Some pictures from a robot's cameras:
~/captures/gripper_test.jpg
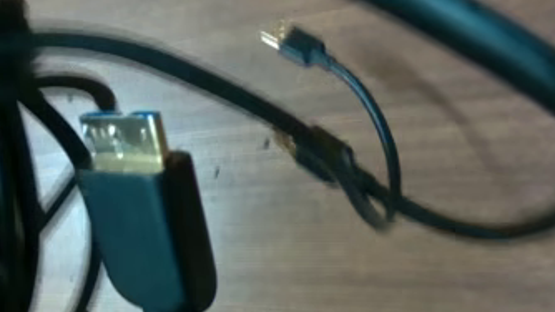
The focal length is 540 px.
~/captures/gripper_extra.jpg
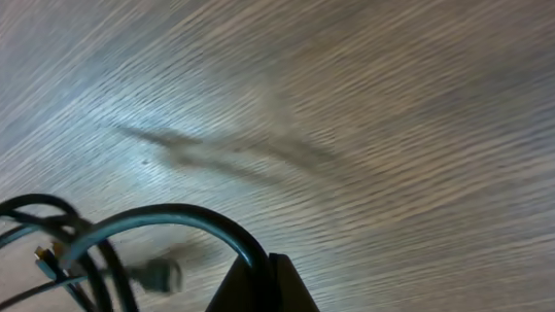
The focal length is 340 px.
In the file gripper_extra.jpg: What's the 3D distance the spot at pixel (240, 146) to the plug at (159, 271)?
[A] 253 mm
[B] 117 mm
[B]
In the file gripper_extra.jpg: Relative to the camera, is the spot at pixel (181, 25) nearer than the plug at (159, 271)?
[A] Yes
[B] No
[A]
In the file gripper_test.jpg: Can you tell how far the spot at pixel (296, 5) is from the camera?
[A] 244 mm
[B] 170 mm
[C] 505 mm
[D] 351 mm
[D]
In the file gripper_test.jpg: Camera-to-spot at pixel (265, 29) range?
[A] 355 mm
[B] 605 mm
[A]
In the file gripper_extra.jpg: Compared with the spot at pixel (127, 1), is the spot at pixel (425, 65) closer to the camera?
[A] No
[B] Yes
[B]
